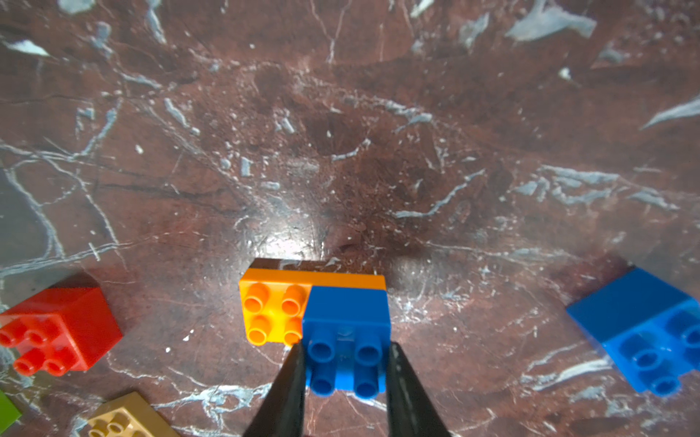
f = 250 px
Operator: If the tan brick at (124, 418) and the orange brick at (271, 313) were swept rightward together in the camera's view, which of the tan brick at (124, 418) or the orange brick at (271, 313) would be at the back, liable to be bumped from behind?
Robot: the tan brick
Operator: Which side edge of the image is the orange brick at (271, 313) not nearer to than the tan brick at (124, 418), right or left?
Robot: left
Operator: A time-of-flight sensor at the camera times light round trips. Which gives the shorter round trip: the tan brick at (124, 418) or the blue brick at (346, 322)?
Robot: the blue brick
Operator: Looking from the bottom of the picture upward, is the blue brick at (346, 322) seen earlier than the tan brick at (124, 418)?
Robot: no
